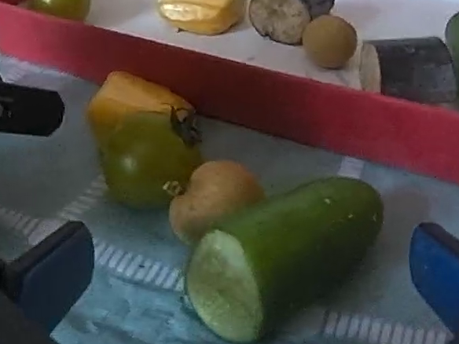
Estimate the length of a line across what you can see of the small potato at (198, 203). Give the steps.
True size ≈ 3.0 cm
Endpoints: (170, 223), (249, 170)
Apparent size = √((249 − 170)² + (223 − 170)²) = 95 px
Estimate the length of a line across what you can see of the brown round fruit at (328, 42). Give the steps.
True size ≈ 2.7 cm
Endpoints: (315, 64), (344, 19)
Apparent size = √((344 − 315)² + (64 − 19)²) = 54 px
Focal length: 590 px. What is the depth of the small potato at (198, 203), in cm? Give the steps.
Depth = focal length × true size ÷ apparent size = 590 × 3.0 ÷ 95 = 18.6 cm
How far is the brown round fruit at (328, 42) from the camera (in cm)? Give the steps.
Depth = focal length × true size ÷ apparent size = 590 × 2.7 ÷ 54 = 29.5 cm
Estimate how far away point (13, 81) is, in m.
0.29
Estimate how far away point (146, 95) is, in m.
0.23
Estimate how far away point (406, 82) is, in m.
0.24
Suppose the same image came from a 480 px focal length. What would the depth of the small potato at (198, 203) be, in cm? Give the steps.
Depth = focal length × true size ÷ apparent size = 480 × 3.0 ÷ 95 = 15.2 cm
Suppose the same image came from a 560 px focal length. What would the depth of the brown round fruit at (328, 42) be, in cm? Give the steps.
Depth = focal length × true size ÷ apparent size = 560 × 2.7 ÷ 54 = 28.0 cm
